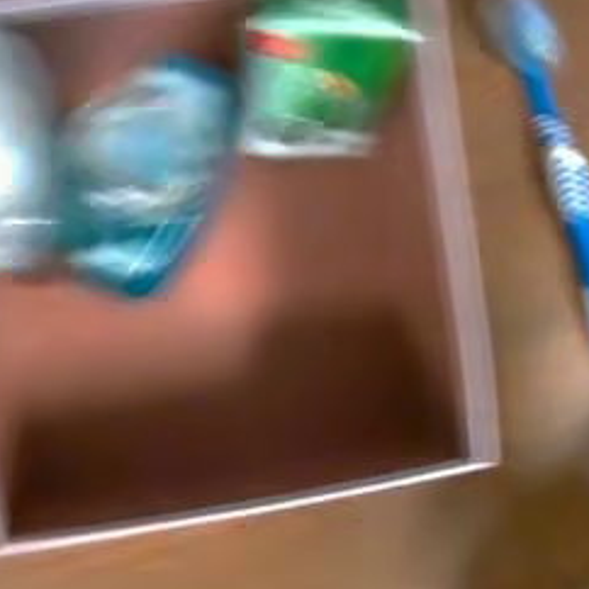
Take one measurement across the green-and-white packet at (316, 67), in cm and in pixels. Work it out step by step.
Physical size ~ 6.2 cm
Endpoints: (245, 69), (408, 65)
Size in pixels = sqrt((408 - 245)**2 + (69 - 65)**2) = 163 px
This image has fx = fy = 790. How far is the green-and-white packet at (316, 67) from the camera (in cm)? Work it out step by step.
Distance from the camera = focal length * physical size / size in pixels = 790 * 6.2 / 163 = 30.0 cm
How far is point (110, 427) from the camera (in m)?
0.375
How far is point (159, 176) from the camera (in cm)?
19.8
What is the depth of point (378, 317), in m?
0.380
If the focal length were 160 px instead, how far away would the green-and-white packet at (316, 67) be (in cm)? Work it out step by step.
Distance from the camera = focal length * physical size / size in pixels = 160 * 6.2 / 163 = 6.1 cm
